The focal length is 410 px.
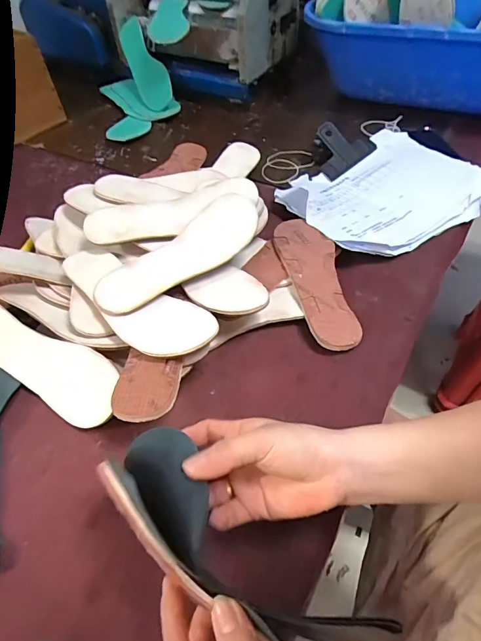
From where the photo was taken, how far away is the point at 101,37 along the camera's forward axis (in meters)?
0.958

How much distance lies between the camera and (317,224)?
2.017 ft

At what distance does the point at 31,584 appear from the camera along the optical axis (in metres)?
0.358

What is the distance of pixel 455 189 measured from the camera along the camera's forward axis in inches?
25.61

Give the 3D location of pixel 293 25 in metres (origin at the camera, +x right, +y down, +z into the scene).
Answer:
(0.117, -0.656, 0.923)

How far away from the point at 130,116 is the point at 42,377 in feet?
2.231

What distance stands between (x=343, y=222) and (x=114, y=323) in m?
0.369

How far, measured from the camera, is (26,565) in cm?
36.8

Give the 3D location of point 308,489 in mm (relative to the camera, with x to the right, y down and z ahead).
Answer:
(49, 122, 298)

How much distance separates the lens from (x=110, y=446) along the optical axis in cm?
42.8

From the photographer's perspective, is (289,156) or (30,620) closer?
(30,620)

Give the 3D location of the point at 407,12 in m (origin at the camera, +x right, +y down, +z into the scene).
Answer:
(0.299, -0.551, 0.742)

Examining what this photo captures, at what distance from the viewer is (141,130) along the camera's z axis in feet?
2.841

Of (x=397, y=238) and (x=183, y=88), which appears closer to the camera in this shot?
(x=397, y=238)

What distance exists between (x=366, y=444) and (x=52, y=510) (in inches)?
11.92

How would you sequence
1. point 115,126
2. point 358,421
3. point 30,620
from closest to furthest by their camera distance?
point 30,620
point 358,421
point 115,126

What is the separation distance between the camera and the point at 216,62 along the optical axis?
889 millimetres

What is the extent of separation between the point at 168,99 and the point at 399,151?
0.498 meters

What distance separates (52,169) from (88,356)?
1.724 ft

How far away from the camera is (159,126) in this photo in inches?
34.95

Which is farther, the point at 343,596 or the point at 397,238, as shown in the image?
the point at 343,596

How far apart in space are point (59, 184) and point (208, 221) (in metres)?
0.394

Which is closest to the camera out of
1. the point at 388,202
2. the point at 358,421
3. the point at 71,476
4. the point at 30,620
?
the point at 30,620
